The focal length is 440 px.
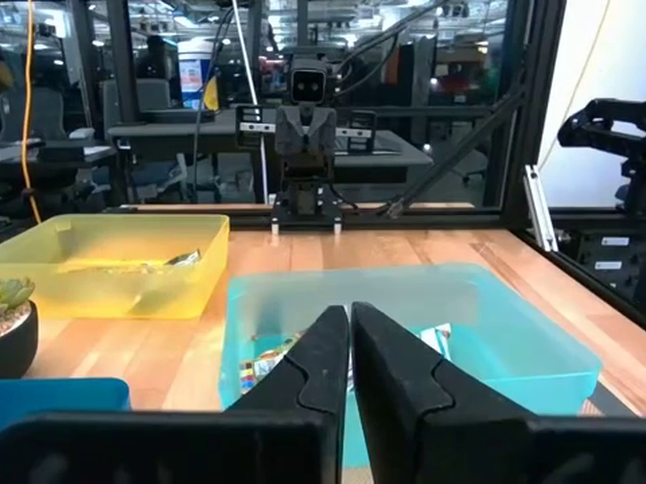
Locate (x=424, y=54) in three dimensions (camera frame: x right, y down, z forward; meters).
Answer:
(0.759, -1.412, 3.328)

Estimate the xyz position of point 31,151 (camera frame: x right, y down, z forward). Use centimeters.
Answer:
(-125.0, -39.0, 178.9)

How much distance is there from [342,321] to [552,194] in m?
0.871

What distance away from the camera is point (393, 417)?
7.0 cm

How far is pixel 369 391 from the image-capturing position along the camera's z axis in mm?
85

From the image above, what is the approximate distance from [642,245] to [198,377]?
2.655 ft

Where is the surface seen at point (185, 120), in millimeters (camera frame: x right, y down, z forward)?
(-367, -323, 1137)

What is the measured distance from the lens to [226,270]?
602mm

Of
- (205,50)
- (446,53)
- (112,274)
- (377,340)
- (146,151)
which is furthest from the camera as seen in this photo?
(446,53)

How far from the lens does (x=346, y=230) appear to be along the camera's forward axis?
0.773 meters

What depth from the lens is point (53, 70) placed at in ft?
10.209

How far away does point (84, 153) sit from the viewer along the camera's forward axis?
1784 millimetres

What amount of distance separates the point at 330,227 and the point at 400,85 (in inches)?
115.08

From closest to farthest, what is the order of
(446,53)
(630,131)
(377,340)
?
(377,340) → (630,131) → (446,53)

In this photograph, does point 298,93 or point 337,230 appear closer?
point 298,93

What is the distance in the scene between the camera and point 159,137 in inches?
40.67

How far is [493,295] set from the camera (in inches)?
16.75

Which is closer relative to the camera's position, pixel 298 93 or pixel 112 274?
pixel 112 274

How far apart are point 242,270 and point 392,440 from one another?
54.6 cm

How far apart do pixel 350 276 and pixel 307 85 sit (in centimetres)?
27.1

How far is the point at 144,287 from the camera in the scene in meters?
0.450

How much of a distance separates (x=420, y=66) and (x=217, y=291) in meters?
3.253
